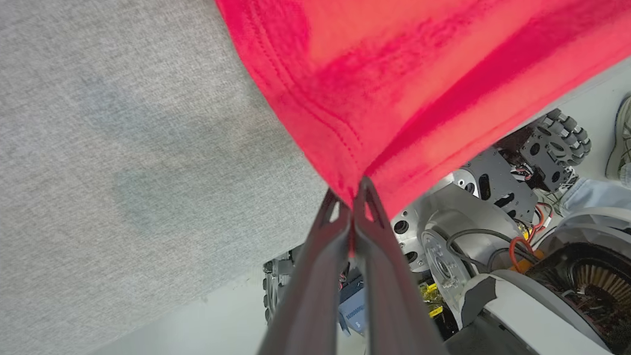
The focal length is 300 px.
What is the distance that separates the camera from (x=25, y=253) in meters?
0.165

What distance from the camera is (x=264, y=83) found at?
154 mm

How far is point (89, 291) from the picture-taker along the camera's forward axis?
18.9 cm

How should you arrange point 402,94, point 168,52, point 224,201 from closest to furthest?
point 168,52 → point 402,94 → point 224,201

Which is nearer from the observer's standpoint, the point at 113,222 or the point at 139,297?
the point at 113,222

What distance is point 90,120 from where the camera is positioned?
14.4 cm

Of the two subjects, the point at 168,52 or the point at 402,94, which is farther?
the point at 402,94

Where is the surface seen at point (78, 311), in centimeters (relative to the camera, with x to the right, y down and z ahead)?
(-14.9, 8.4, 19.4)

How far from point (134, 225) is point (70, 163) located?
0.046m

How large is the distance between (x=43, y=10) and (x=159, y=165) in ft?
0.264

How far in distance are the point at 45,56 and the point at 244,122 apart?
0.088 meters

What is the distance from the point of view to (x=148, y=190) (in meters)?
0.168

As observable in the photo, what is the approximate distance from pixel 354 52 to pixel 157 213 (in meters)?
0.144

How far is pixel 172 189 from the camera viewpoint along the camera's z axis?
172 millimetres

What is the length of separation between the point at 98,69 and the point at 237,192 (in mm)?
92

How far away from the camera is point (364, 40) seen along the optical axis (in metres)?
0.157

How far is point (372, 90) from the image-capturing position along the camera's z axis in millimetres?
165

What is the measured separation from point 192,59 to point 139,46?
0.89 inches

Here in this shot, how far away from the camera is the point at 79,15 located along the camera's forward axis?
0.411 ft

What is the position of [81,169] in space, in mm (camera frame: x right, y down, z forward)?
(-117, -4, 153)

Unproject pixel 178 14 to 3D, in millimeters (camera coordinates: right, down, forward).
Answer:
(-62, -74, 134)

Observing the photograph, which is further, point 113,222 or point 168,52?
point 113,222

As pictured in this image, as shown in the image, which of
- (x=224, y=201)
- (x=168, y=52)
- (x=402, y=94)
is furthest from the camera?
(x=224, y=201)
